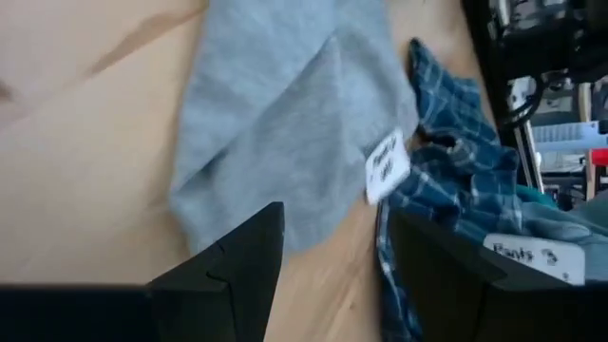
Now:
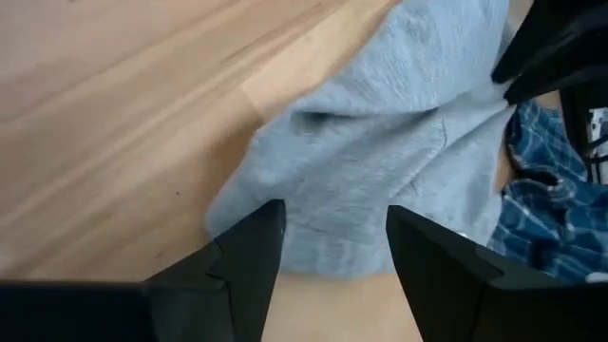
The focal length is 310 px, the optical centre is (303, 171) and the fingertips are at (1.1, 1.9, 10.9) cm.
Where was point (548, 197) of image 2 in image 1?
[450, 161]
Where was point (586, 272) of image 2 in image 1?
[483, 234]
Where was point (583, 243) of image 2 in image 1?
[484, 207]
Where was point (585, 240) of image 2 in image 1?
[487, 204]
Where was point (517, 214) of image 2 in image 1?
[416, 180]
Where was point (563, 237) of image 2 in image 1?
[466, 203]
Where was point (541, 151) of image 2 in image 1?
[445, 114]
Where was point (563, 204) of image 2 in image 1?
[466, 169]
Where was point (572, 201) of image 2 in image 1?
[474, 165]
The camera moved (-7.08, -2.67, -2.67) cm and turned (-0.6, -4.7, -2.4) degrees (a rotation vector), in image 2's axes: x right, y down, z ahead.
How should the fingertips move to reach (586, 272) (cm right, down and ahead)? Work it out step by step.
Same point in image 1: (483, 234)
Lens distortion: small
Corrected for the turn = (483, 234) rotated by (0.6, 4.7, 2.4) degrees = (515, 242)
Parallax in x = 515 − 586 = -71 px
Pixels from centre = 515 − 303 = 212 px
Depth = (focal length × move right − pixels from centre × move ahead) ÷ parallax = (310 × (-7.08) − 212 × (-2.67)) ÷ (-71) = (-2194.8 − (-566.04)) ÷ (-71) = -1628.76 ÷ (-71) = 22.9 cm
Right of the camera ≈ 21.2 cm
Down from the camera ≈ 7.5 cm
From the fingertips = (right, down, depth) − fingertips = (21.2, 7.5, 22.9) − (1.1, 1.9, 10.9) = (20.1, 5.6, 12.0) cm
Would the fingertips close on that exact spot? no
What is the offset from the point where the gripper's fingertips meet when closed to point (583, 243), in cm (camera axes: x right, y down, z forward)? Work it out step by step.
Same point in image 1: (484, 207)
Lens distortion: small
Corrected for the turn = (484, 207) rotated by (0.6, 4.7, 2.4) degrees = (518, 214)
Parallax in x = 518 − 583 = -65 px
Pixels from centre = 518 − 303 = 215 px
Depth = (focal length × move right − pixels from centre × move ahead) ÷ parallax = (310 × (-7.08) − 215 × (-2.67)) ÷ (-65) = (-2194.8 − (-574.05)) ÷ (-65) = -1620.75 ÷ (-65) = 24.9 cm
Right of the camera ≈ 22.9 cm
Down from the camera ≈ 5.9 cm
From the fingertips = (right, down, depth) − fingertips = (22.9, 5.9, 24.9) − (1.1, 1.9, 10.9) = (21.8, 4.0, 14.0) cm
Would the fingertips close on that exact spot? no
